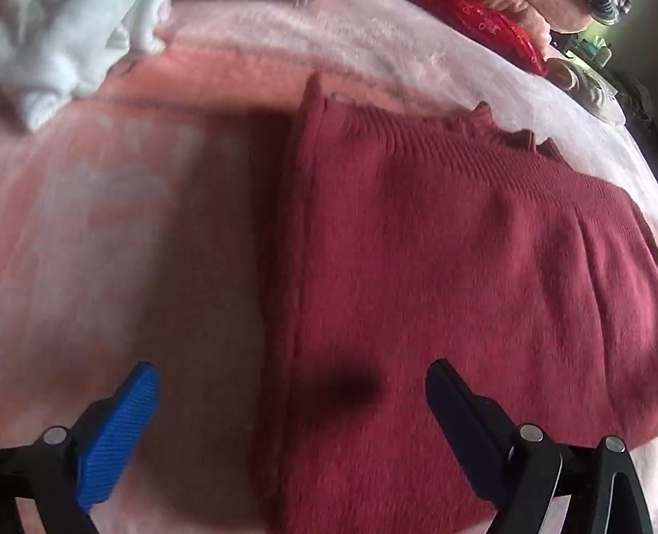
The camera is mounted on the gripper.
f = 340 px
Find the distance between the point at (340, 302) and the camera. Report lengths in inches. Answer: Roughly 6 inches.
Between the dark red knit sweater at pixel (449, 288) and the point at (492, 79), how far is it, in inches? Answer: Roughly 15 inches.
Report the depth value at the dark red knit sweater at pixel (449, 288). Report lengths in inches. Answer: Roughly 7 inches.
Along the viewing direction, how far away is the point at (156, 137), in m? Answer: Roughly 0.20 metres.
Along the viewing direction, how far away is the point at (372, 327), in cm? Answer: Roughly 14 centimetres.
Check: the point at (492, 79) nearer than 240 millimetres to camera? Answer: No.
